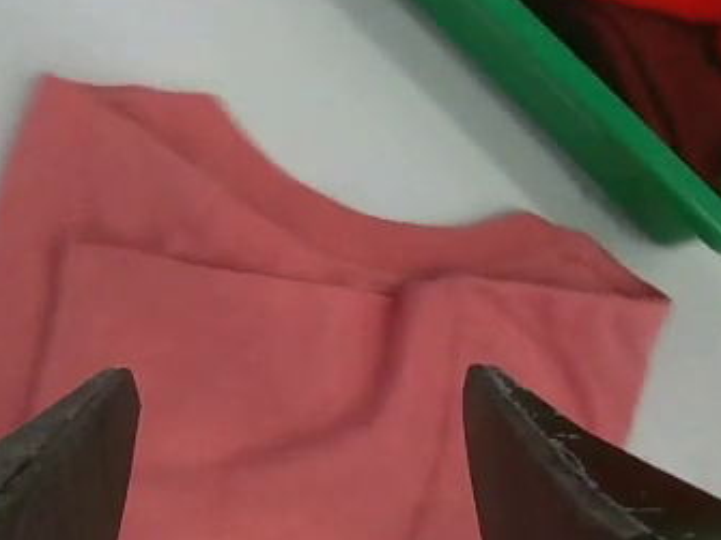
**How far is the green plastic tray at x=558, y=123 from where the picture was taken in cm? A rough figure will do.**
About 36 cm.

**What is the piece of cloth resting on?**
The cloth is resting on a flat, light-coloured surface.

**Less than 76 cm between the lens and the point at x=616, y=33? Reply YES or NO.**
YES.

**Which has the larger distance to the camera, the point at x=41, y=526 or the point at x=233, y=291?**
Probably the point at x=233, y=291.

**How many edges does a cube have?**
Twelve edges.

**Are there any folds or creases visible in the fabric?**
Yes, the fabric has visible folds and creases.

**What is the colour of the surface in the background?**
The surface in the background is a pale grey or off-white.

